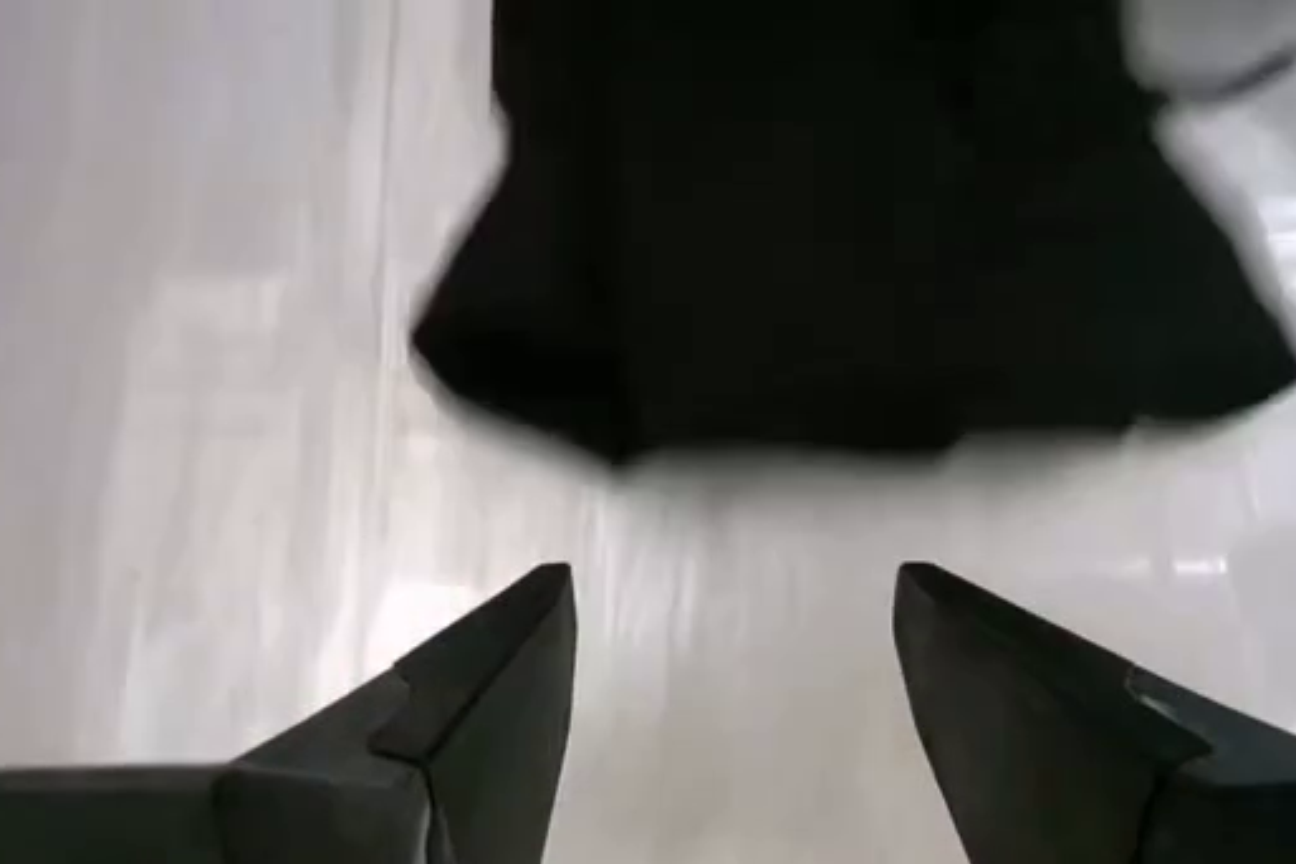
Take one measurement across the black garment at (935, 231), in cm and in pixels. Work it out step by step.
Real span ≈ 21.8 cm
Edge pixels: (471, 231), (1218, 231)
Span in pixels = 1218 − 471 = 747 px
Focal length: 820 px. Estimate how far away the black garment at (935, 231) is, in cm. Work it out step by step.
Depth = focal length × real span / span in pixels = 820 × 21.8 / 747 = 23.9 cm
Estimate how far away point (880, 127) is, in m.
0.240
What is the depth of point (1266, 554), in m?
0.222
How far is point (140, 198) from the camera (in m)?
0.224
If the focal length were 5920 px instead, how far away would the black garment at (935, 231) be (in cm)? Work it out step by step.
Depth = focal length × real span / span in pixels = 5920 × 21.8 / 747 = 172.8 cm
